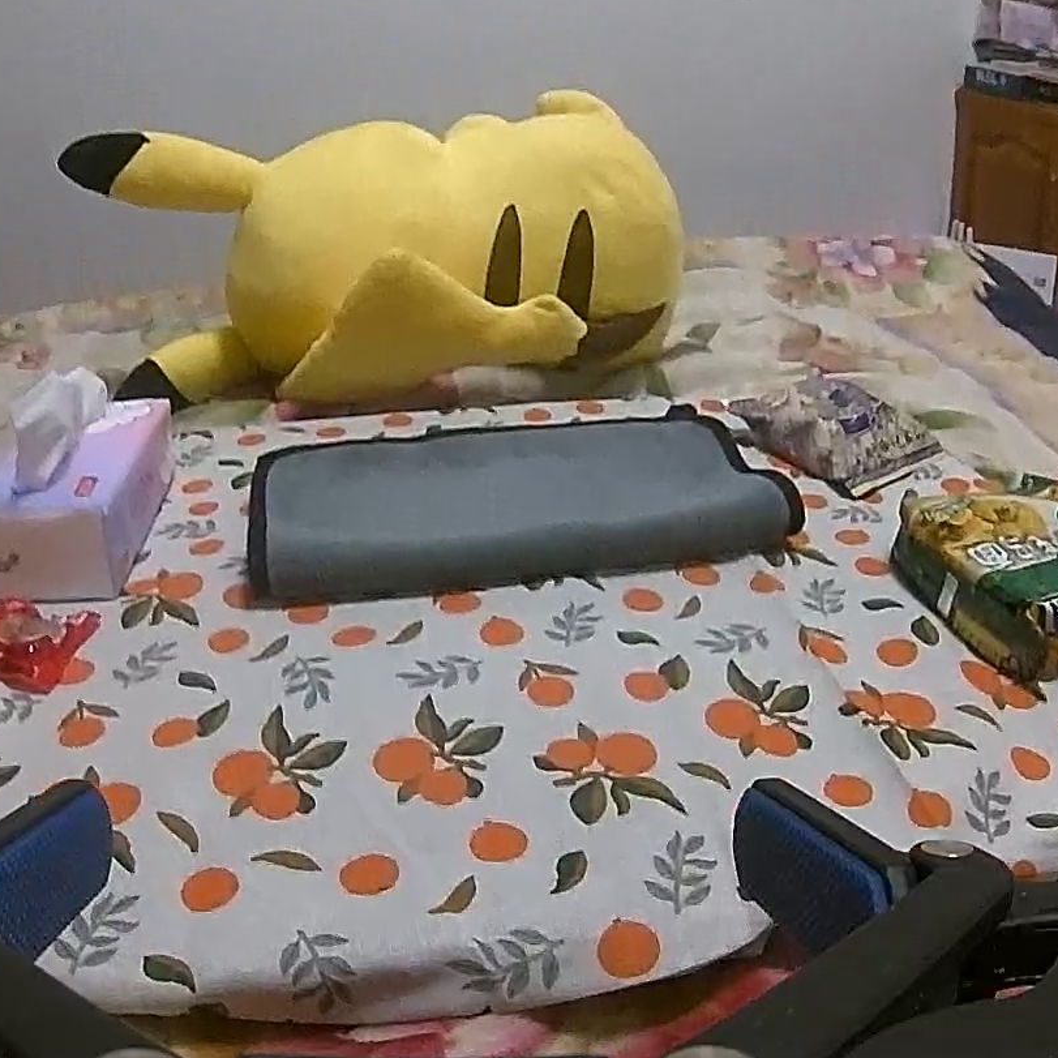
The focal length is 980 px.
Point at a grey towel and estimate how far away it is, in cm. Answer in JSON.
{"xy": [519, 504], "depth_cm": 54.5}
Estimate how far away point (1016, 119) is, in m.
1.538
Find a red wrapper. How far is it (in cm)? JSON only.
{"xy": [26, 643], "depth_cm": 44.1}
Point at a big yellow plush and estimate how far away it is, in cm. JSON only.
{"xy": [461, 249], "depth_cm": 74.5}
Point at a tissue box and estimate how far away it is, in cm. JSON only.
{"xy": [69, 510], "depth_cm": 47.5}
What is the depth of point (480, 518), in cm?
52.1
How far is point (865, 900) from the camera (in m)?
0.097
